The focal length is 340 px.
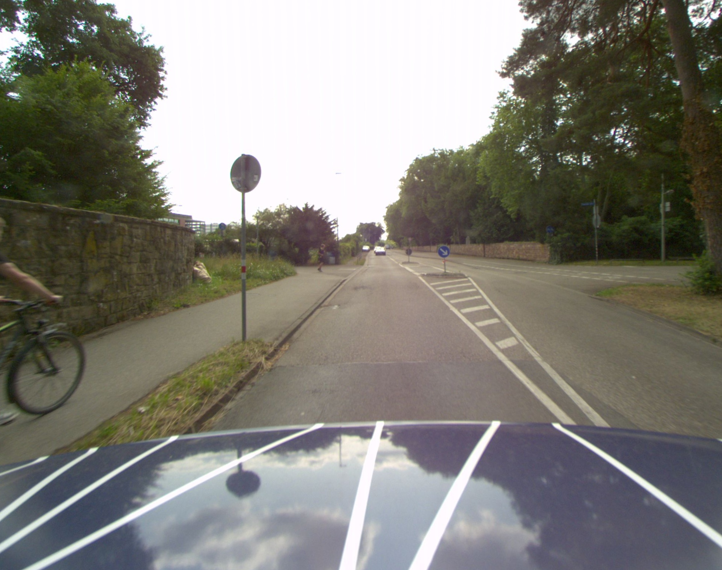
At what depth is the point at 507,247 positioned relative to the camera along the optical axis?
3320cm

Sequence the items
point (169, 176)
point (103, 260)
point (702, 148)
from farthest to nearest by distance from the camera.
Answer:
point (169, 176)
point (702, 148)
point (103, 260)

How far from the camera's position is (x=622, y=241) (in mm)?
22877

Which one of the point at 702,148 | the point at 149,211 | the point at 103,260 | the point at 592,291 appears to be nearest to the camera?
the point at 103,260

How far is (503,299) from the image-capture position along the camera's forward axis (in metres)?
10.5

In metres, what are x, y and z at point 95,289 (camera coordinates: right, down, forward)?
(-4.42, 0.04, 6.07)

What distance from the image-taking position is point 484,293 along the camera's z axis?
38.0 feet

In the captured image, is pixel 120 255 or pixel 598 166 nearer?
pixel 120 255

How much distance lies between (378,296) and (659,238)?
2288 cm

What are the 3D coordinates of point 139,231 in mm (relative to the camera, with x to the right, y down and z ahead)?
(-4516, -1125, 7245)

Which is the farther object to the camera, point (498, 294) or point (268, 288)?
point (268, 288)

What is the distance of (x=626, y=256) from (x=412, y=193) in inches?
2135

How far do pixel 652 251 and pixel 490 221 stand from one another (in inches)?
630

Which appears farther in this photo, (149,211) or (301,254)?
(301,254)

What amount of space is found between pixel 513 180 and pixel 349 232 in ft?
97.7

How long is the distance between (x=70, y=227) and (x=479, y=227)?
40627 millimetres

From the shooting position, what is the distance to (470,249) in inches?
1766

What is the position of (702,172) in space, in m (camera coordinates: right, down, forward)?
(10.15, -3.31, 9.29)

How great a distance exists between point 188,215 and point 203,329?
12.4 m

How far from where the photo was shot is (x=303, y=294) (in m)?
11.7

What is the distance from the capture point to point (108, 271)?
6.36 meters

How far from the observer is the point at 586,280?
53.4ft

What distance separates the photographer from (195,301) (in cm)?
959
